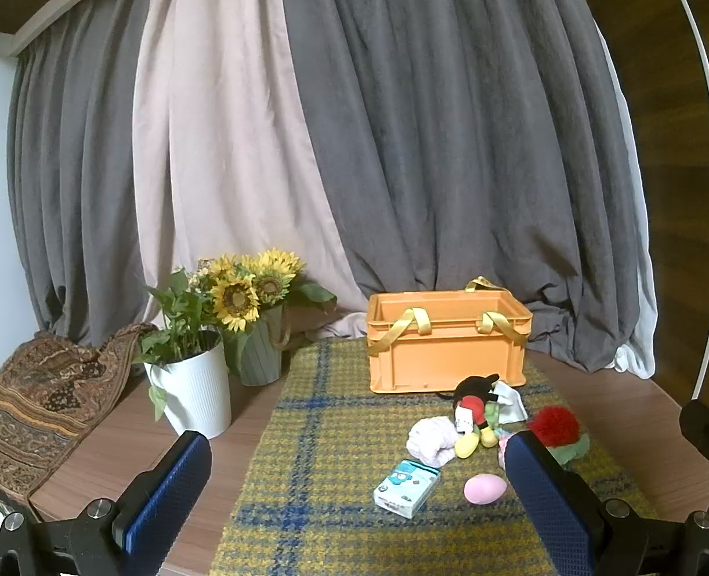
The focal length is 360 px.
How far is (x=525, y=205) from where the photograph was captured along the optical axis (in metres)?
0.658

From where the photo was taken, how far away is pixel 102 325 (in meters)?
0.805

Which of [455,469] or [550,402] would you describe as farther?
[550,402]

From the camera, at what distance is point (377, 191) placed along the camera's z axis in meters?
0.714

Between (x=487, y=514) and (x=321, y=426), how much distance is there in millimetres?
298

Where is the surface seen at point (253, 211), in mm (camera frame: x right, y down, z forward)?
(-224, -175, 769)

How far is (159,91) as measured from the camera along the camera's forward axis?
2.258 feet

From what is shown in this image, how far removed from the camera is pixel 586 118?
20.18 inches

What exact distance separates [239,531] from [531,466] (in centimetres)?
37.8

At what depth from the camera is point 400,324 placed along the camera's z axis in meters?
0.567

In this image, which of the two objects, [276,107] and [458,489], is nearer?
[458,489]

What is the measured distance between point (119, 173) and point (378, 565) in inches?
38.72

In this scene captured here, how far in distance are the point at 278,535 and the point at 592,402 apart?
1.812 ft

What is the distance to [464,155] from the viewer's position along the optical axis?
0.660 metres

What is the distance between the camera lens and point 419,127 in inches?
28.38

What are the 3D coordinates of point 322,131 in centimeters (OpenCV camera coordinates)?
(-7.0, -34.4, 72.6)

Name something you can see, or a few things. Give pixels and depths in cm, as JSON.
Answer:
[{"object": "yellow-and-blue plaid woven cloth", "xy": [338, 524], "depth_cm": 33.6}]

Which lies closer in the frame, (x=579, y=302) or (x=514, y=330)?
(x=514, y=330)
